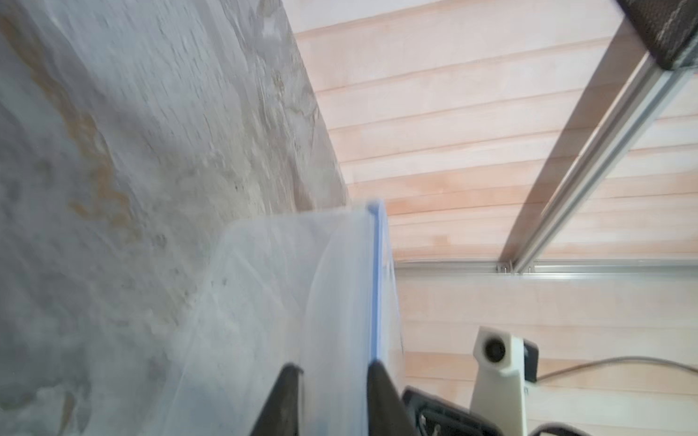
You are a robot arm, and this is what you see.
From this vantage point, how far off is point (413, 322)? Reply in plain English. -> Roughly 0.873 m.
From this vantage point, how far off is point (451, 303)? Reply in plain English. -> Roughly 0.879 m.
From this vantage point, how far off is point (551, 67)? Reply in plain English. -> Roughly 0.372 m.
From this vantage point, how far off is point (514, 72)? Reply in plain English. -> Roughly 0.378 m.
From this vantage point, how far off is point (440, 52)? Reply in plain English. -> Roughly 0.351 m.
